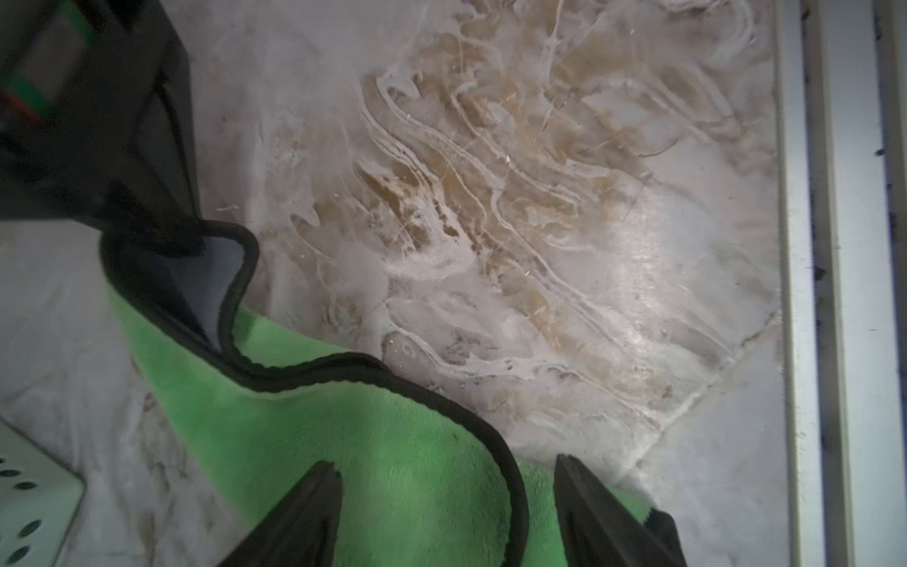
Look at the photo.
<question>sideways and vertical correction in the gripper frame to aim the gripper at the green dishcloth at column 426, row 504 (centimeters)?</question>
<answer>left 1.1 and down 6.7</answer>
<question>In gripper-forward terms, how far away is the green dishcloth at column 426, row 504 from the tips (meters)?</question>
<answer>0.032</answer>
